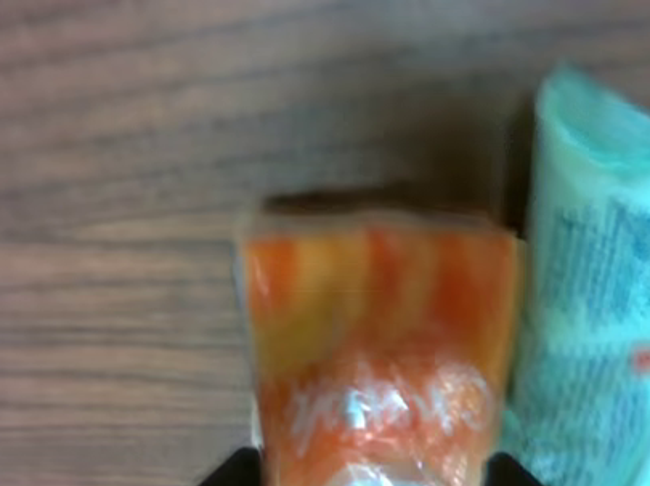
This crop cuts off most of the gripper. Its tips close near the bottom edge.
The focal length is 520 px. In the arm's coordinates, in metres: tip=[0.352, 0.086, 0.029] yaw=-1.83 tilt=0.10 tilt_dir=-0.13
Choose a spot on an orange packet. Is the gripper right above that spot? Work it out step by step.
Orange packet: at (381, 289)
Going straight down, the gripper lands at: (378, 461)
Offset right in the image ≈ 0.000 m
Offset up in the image ≈ 0.033 m
Image right, in the arm's axes = (cos(yaw), sin(yaw)) = (cos(-1.83), sin(-1.83)) = (-0.256, -0.967)
Image up, in the arm's axes = (-sin(yaw), cos(yaw)) = (0.967, -0.256)
Move = offset right × image right + offset up × image up = 0.000 × (-0.256, -0.967) + 0.033 × (0.967, -0.256) = (0.032, -0.008) m
Target = tip + move = (0.352, 0.086) + (0.032, -0.008) = (0.384, 0.078) m
Length of the move = √(0.032² + (-0.008)²) = 0.033 m
Lined up (within 0.02 m)? 0.033 ≥ 0.02, so no
